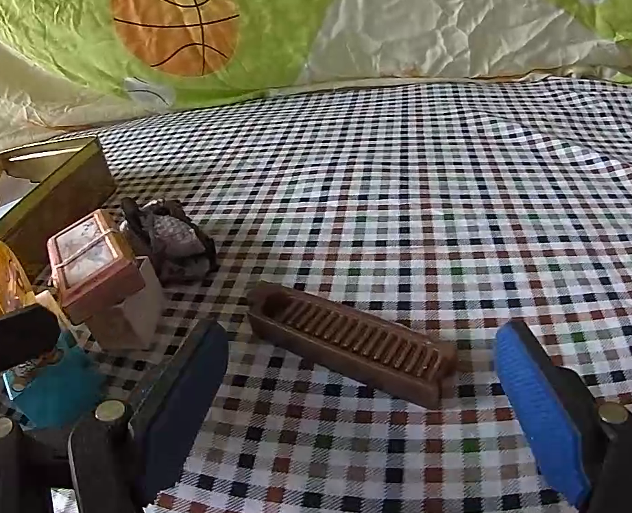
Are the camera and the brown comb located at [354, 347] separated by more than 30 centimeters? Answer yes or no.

No

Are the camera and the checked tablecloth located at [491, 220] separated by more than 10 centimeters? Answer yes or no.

Yes

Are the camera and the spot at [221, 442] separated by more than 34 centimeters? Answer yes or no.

No

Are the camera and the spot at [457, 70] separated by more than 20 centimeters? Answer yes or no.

Yes

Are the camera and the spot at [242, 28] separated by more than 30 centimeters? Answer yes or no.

Yes

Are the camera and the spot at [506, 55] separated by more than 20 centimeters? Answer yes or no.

Yes

